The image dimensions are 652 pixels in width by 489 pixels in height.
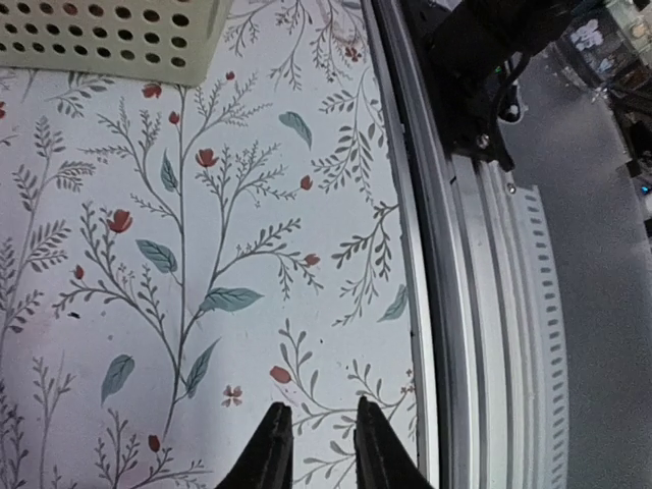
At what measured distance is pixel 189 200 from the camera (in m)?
0.166

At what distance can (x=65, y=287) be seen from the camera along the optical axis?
131 mm

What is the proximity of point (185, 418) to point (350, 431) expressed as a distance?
0.274 ft

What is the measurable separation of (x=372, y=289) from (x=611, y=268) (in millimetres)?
332

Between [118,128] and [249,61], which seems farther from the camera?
[249,61]

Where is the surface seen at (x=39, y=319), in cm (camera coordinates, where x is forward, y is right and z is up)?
(12.2, -13.3, -3.7)

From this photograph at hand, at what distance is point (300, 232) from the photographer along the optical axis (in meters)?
0.183

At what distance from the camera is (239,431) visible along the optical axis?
0.471 ft

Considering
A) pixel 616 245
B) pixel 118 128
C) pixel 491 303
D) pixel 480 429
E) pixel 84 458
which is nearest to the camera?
pixel 84 458

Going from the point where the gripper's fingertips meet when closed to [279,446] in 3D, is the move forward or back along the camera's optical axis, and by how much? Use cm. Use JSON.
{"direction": "back", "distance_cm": 2.3}

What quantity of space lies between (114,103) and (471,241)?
24.3 centimetres

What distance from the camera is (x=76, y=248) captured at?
0.138 metres

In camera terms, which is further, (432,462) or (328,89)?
(328,89)

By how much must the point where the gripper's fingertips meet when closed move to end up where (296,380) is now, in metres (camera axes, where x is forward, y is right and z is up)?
(0.067, -0.013, -0.017)

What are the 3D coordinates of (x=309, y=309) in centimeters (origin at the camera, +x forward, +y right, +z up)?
(17.3, -0.7, -3.5)

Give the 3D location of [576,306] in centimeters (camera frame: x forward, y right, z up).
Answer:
(25.9, 23.4, -6.1)

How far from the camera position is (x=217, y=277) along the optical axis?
161mm

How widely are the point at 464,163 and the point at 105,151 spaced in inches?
9.46

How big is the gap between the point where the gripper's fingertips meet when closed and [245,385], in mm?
70

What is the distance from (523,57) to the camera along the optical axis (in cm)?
20.7

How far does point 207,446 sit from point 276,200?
130 millimetres

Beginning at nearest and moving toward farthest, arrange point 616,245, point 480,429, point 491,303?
point 480,429 → point 491,303 → point 616,245

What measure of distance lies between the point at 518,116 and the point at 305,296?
289 millimetres

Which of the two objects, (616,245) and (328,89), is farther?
(616,245)

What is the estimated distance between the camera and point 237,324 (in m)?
0.158

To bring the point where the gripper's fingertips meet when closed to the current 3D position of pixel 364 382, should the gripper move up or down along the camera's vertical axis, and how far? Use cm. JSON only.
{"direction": "down", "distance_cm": 2.3}

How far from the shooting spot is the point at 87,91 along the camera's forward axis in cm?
15.8
